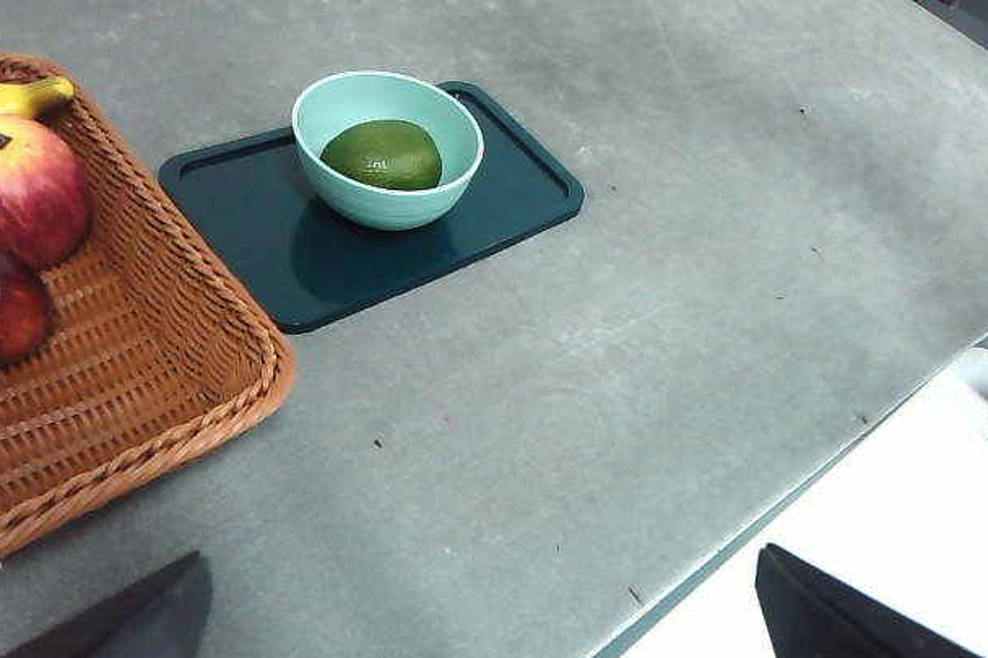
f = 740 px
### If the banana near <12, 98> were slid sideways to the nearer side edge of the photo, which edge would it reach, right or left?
left

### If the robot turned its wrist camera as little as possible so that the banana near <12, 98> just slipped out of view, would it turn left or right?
right

